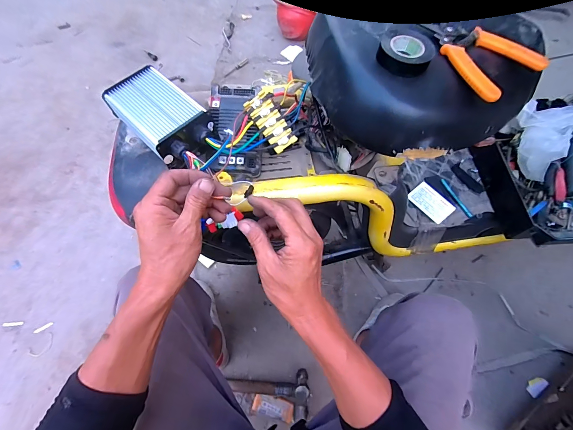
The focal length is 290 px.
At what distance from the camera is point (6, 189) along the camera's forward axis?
3.624 ft

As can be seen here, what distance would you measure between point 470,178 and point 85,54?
5.957ft

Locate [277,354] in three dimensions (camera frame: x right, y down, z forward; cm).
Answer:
(-2.7, 40.5, 83.7)

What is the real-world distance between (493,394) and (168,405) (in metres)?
0.785

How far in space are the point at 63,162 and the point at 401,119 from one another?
1374mm

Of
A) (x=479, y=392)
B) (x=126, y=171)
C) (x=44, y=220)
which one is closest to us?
(x=126, y=171)

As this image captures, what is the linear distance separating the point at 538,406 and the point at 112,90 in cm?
108.7

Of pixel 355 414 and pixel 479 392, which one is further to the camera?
pixel 479 392

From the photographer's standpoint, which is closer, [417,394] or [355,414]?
[355,414]

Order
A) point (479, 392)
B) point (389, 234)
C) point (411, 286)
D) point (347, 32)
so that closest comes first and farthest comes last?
point (347, 32) < point (389, 234) < point (479, 392) < point (411, 286)

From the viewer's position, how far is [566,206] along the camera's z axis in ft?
1.898

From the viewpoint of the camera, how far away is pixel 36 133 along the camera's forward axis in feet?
4.034

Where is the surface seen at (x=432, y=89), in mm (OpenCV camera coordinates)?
(164, -141, 324)

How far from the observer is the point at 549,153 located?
20.97 inches

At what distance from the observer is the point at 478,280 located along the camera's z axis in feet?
2.948

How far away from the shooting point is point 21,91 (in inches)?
52.83

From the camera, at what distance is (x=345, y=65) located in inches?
13.63

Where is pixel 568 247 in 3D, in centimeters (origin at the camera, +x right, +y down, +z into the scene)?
(85.2, 10.0, 87.4)

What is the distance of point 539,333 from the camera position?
811 millimetres

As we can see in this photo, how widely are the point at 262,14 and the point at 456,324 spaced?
1759mm

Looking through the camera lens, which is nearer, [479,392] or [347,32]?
[347,32]

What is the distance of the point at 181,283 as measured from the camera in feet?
1.018

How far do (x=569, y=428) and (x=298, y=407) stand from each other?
0.624m
